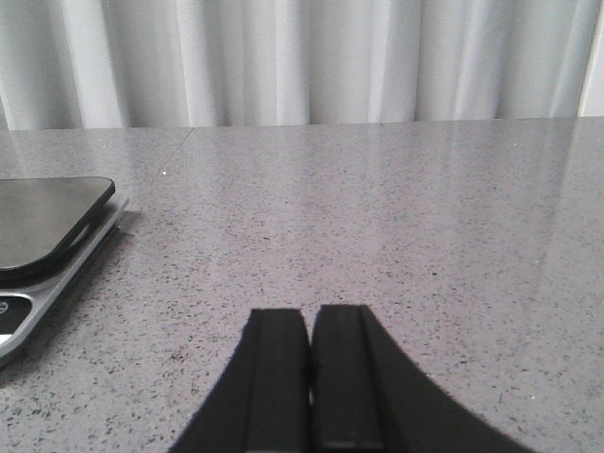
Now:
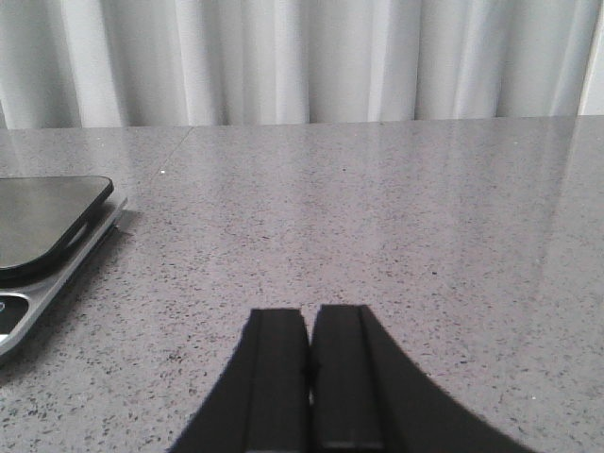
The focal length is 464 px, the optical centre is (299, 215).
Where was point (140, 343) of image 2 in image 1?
[142, 343]
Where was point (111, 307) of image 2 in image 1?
[114, 307]
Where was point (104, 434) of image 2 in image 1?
[107, 433]
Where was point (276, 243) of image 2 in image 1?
[277, 243]
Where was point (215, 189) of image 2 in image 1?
[216, 190]
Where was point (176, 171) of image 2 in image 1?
[178, 172]
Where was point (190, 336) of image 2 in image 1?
[191, 336]
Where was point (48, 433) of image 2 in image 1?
[52, 432]
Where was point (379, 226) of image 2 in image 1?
[380, 227]
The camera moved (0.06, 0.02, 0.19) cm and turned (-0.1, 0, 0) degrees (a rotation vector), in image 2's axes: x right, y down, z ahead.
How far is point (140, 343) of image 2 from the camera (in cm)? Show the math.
Match in image 1: (142, 343)
Lens distortion: small
Corrected for the turn = (142, 343) rotated by (0.1, 0, 0) degrees = (142, 342)
Parallax in x = 142 - 140 = 2 px, too small to triangulate
Depth ≈ 24.9 cm
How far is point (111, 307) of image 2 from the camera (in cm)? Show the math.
Match in image 1: (114, 307)
Lens distortion: small
Corrected for the turn = (114, 307) rotated by (0.1, 0, 0) degrees = (114, 306)
Parallax in x = 114 - 111 = 3 px, too small to triangulate
Depth ≈ 27.9 cm
